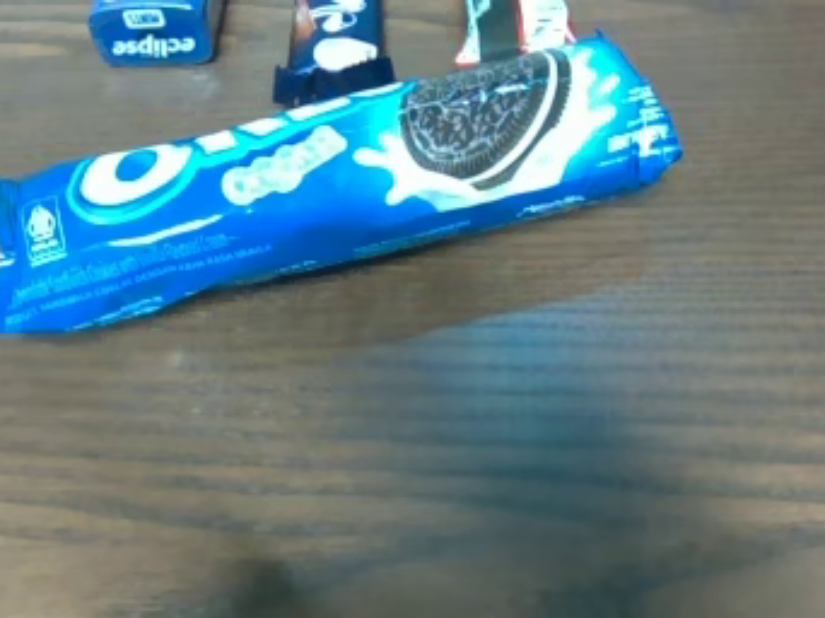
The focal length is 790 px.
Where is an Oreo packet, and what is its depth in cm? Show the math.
Position in the image: (391, 167)
Edges: (299, 108), (335, 263)
Size in pixels = √((335 - 299)² + (263 - 108)²) = 159 px
True size ≈ 4.0 cm
Depth = focal length × true size / size in pixels = 790 × 4.0 / 159 = 19.9 cm
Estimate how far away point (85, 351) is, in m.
0.218
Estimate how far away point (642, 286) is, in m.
0.215
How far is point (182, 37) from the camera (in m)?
0.260
